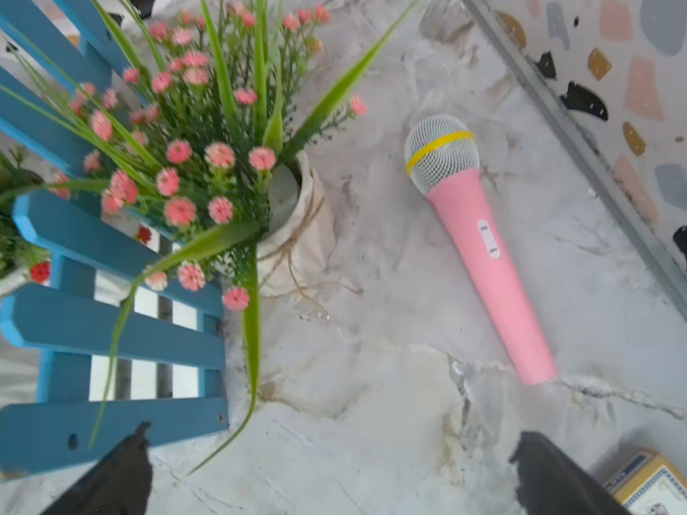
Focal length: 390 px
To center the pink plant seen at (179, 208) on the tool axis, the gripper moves 5.7 centimeters to the left and 3.3 centimeters up.
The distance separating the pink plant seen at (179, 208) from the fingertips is 9.3 centimeters.
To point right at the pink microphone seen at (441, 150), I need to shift 6.9 centimeters to the right and 1.7 centimeters up.
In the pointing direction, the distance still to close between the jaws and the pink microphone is 19.3 centimeters.
